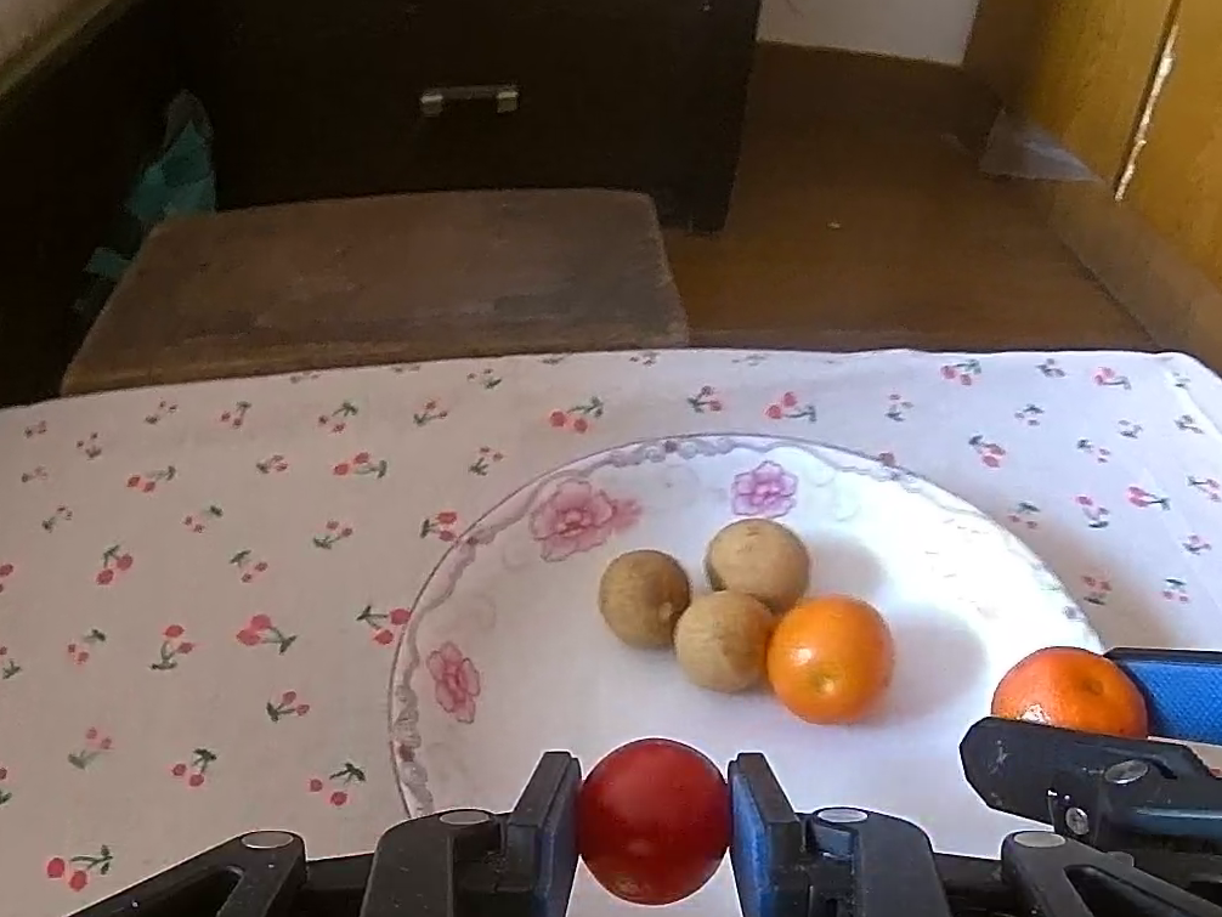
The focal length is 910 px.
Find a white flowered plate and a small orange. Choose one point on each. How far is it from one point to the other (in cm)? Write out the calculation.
White flowered plate: at (507, 664), depth ≈ 23.5 cm
Small orange: at (831, 654), depth ≈ 22.3 cm
Offset in the image plane ≈ 8.3 cm
Depth offset = 23.5 − 22.3 = 1.2 cm
Distance = √(offset in the image plane² + depth offset²) = √(8.3² + 1.2²) = 8.4 cm
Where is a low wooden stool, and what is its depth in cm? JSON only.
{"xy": [372, 281], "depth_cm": 38.5}
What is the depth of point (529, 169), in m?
0.84
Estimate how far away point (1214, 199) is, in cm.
76.7
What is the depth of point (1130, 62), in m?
0.83
